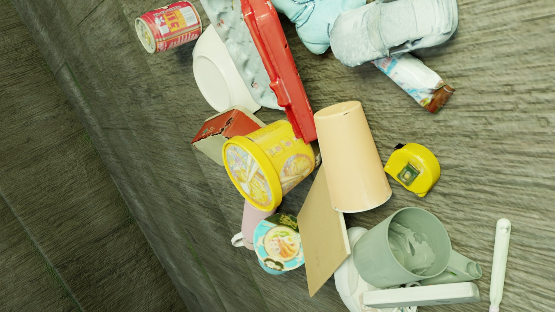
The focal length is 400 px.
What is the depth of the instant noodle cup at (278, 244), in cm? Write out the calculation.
Opposite edges: (278, 213), (278, 274)
Physical size parallel to the image plane: about 12.2 cm
Size in the image = 274 - 213 = 61 px
Depth = focal length * physical size / size in the image = 400 * 12.2 / 61 = 80.0 cm
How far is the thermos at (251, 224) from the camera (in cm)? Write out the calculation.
Opposite edges: (250, 203), (235, 246)
Physical size parallel to the image plane: about 9.5 cm
Size in the image = sqrt((250 - 235)^2 + (246 - 203)^2) = 46 px
Depth = focal length * physical size / size in the image = 400 * 9.5 / 46 = 82.6 cm
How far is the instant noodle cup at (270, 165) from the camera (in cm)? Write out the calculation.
Opposite edges: (247, 201), (310, 143)
Physical size parallel to the image plane: about 12.7 cm
Size in the image = sqrt((310 - 247)^2 + (201 - 143)^2) = 86 px
Depth = focal length * physical size / size in the image = 400 * 12.7 / 86 = 59.1 cm
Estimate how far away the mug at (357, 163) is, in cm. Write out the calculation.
Opposite edges: (338, 103), (364, 211)
Physical size parallel to the image plane: about 13.8 cm
Size in the image = sqrt((364 - 338)^2 + (211 - 103)^2) = 111 px
Depth = focal length * physical size / size in the image = 400 * 13.8 / 111 = 49.7 cm
